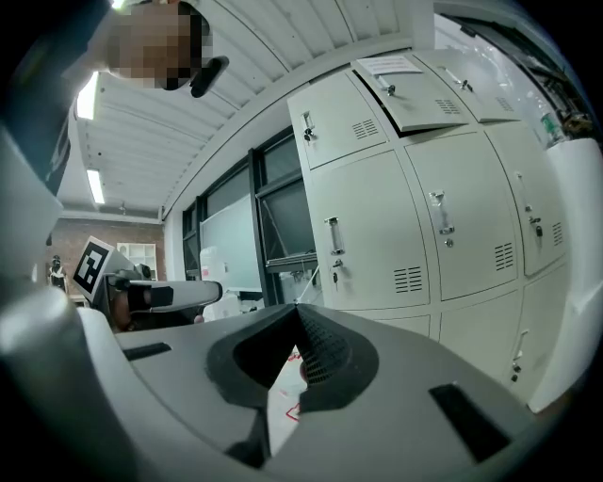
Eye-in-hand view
Which lies at a shorter distance from the camera: the spot at pixel (x=332, y=196) or the spot at pixel (x=377, y=185)?
spot at pixel (x=377, y=185)
How distant is the spot at pixel (x=377, y=185) from the spot at pixel (x=367, y=254) in mm?
187
How far does the camera sit from the spot at pixel (x=399, y=324) in mm?
295
What's the camera depth reading for the spot at pixel (x=367, y=254) in mm?
352
how far away is the spot at pixel (x=177, y=195) from the camera in this shot
Give it in mm.
2380
